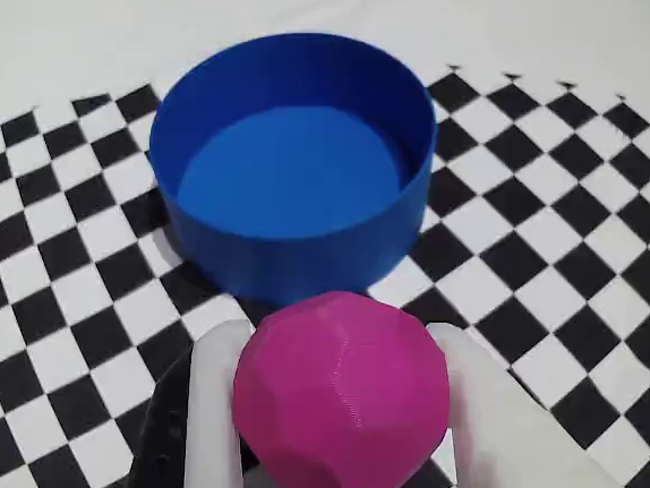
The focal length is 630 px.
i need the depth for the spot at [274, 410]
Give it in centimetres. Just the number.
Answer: 8.6
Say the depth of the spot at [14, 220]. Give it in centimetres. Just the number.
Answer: 23.1
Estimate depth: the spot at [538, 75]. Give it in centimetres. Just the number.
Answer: 27.5
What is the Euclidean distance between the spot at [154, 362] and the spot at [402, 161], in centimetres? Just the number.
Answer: 12.5
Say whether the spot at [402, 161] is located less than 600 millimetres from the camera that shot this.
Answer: Yes
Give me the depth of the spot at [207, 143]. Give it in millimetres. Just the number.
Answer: 257
